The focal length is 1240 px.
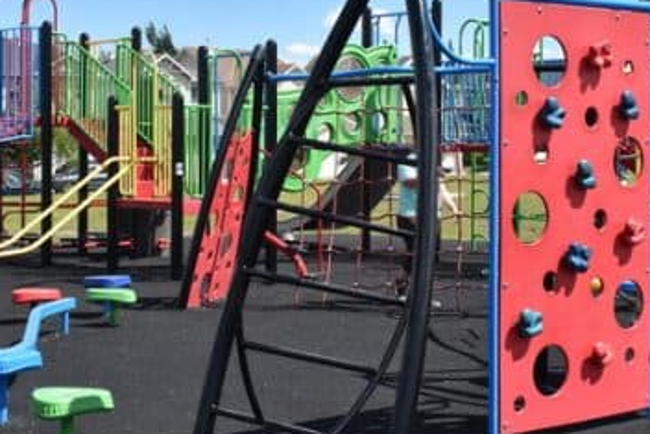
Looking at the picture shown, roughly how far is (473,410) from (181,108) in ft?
26.1

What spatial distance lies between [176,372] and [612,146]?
339 cm

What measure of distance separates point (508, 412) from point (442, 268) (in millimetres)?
10035

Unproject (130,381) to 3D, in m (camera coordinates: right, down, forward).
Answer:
(-1.26, 1.06, 8.04)

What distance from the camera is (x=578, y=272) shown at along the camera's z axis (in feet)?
21.7

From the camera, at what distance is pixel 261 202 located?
5.83 m

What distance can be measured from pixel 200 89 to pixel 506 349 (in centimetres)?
1092

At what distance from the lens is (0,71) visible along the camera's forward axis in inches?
628

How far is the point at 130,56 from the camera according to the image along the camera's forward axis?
53.5 feet

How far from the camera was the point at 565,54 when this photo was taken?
21.4 feet

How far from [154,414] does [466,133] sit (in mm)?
10569

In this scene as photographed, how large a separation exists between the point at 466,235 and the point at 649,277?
62.1 ft

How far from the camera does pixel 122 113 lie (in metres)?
16.1

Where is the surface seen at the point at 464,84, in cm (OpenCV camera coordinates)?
(193, -184, 1713)

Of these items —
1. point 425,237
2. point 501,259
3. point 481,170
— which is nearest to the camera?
point 425,237

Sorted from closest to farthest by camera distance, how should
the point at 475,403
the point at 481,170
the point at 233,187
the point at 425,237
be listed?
1. the point at 425,237
2. the point at 475,403
3. the point at 233,187
4. the point at 481,170

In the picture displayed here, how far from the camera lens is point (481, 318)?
38.1 feet

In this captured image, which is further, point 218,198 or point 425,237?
point 218,198

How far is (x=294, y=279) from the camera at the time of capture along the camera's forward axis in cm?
588

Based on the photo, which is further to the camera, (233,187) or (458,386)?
(233,187)

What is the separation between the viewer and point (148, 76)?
53.0 feet

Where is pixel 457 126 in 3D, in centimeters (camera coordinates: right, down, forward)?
(180, -123, 1685)

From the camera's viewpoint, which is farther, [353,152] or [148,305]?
[148,305]
